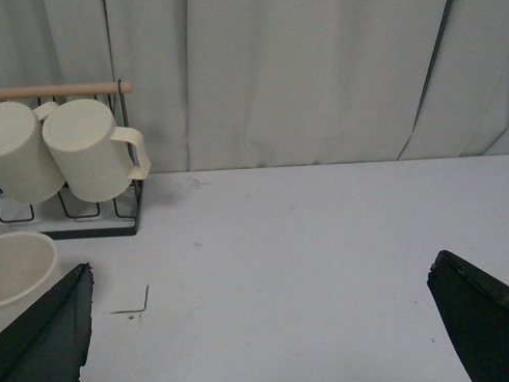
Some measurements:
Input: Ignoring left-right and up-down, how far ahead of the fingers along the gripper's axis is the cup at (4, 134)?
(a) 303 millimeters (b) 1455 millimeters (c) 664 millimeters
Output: a
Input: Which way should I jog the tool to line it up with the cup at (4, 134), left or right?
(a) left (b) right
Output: a
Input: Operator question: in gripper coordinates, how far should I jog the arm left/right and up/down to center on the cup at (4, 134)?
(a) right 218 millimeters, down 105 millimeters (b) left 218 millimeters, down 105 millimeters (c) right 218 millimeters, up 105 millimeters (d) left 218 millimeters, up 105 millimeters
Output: b
